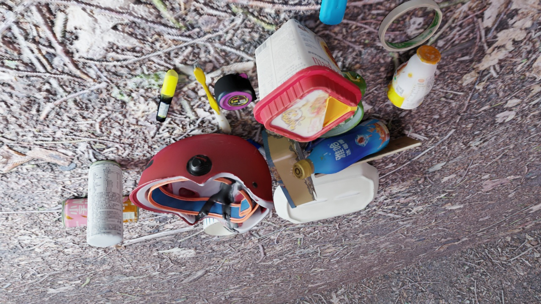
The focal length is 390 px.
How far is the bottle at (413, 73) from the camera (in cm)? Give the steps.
Opposite edges: (430, 45), (398, 107)
Physical size ≈ 11.0 cm
Apparent size = √((430 - 398)² + (107 - 45)²) = 70 px
Depth = focal length × physical size / apparent size = 390 × 11.0 / 70 = 61.3 cm
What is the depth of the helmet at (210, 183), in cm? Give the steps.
Opposite edges: (129, 195), (272, 195)
Physical size ≈ 25.4 cm
Apparent size = 272 - 129 = 143 px
Depth = focal length × physical size / apparent size = 390 × 25.4 / 143 = 69.3 cm
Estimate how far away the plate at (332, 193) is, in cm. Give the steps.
Opposite edges: (275, 209), (378, 181)
Physical size ≈ 25.8 cm
Apparent size = √((378 - 275)² + (209 - 181)²) = 107 px
Depth = focal length × physical size / apparent size = 390 × 25.8 / 107 = 94.0 cm
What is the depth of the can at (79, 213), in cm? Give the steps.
Opposite edges: (62, 214), (138, 208)
Physical size ≈ 16.2 cm
Apparent size = √((138 - 62)² + (214 - 208)²) = 76 px
Depth = focal length × physical size / apparent size = 390 × 16.2 / 76 = 83.1 cm
